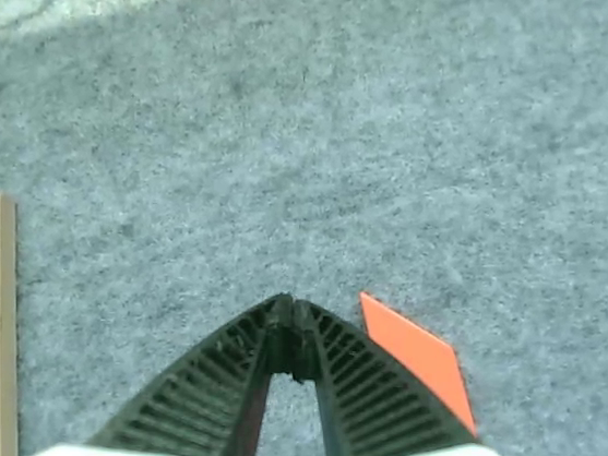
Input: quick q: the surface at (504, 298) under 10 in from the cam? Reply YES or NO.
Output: YES.
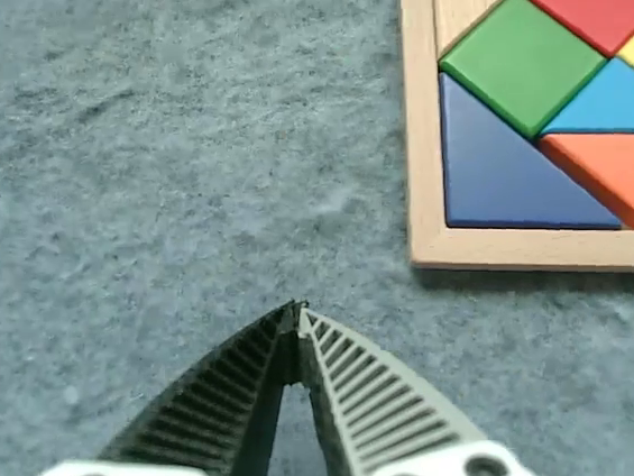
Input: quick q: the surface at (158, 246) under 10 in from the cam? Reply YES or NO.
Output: YES.
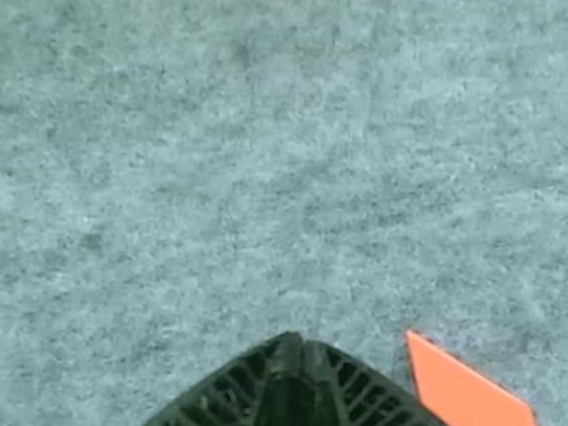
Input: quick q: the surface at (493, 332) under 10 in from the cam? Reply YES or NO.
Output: YES.
